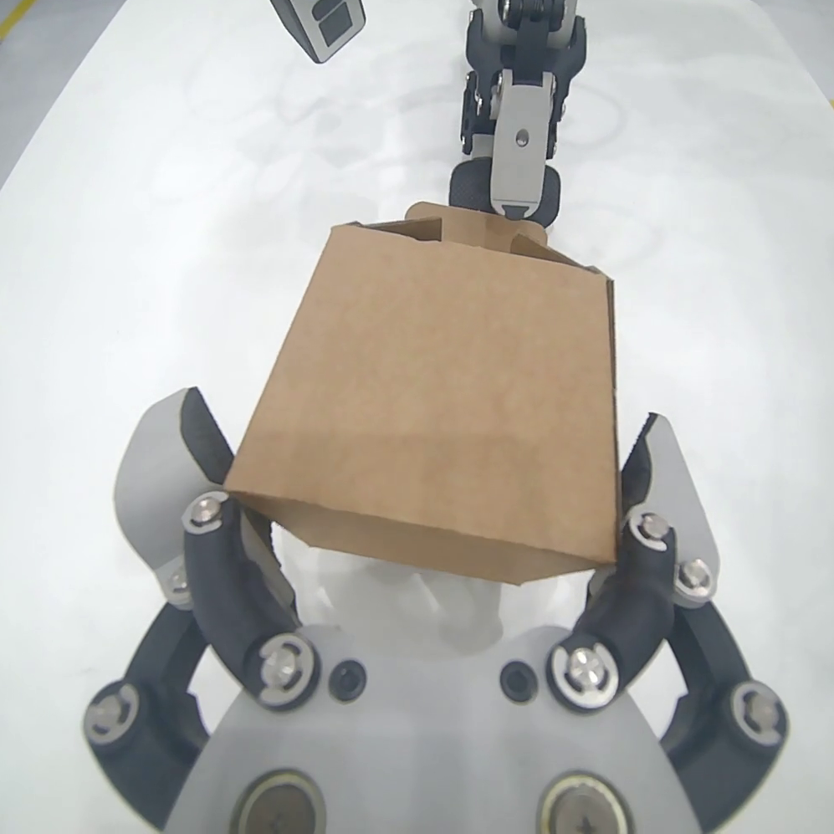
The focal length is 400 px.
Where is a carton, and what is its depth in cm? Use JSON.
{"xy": [437, 401], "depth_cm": 9.6}
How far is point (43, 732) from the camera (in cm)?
12.8
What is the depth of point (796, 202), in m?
0.250
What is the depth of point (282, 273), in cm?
20.6
